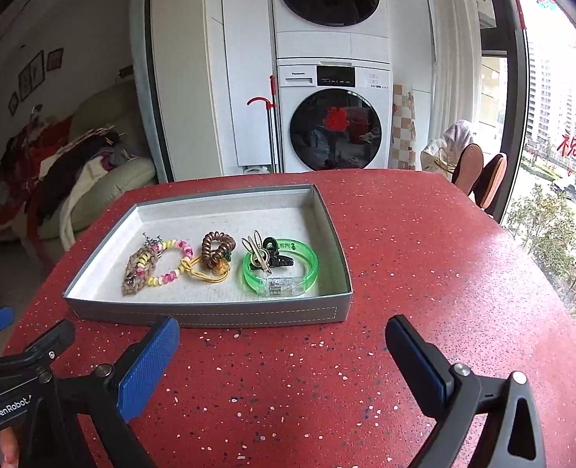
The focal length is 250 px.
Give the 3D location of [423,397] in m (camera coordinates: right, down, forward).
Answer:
(0.048, 0.056, 0.062)

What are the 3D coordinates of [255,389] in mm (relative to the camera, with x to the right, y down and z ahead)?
(-23, 109, 147)

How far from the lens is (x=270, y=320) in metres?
0.185

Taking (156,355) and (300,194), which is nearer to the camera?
(156,355)

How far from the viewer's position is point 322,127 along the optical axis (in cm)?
118.7

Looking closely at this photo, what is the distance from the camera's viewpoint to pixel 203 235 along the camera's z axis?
30.9 cm

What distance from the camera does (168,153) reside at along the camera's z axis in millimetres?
1014

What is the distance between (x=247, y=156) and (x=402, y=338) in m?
1.377

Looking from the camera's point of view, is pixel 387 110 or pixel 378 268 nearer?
pixel 378 268

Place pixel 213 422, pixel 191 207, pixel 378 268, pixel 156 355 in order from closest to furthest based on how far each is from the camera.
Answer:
pixel 156 355
pixel 213 422
pixel 378 268
pixel 191 207

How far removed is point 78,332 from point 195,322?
15.1cm

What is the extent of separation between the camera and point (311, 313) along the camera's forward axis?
7.19 inches

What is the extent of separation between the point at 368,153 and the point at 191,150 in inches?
35.65

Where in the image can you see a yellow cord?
[205,275]

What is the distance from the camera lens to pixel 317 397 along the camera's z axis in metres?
0.140

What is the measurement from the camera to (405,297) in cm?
21.1

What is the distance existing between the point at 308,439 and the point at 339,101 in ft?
4.254

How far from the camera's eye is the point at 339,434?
115 mm
